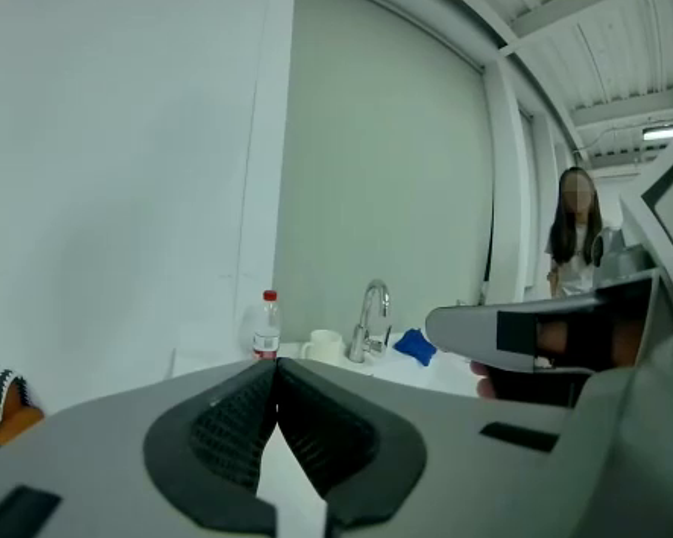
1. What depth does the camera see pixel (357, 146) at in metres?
0.933 metres.
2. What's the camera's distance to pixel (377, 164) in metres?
0.999 metres.
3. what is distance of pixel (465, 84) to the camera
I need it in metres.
1.397 metres.
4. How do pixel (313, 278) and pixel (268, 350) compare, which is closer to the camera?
Pixel (268, 350).
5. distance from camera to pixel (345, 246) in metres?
0.956 metres.
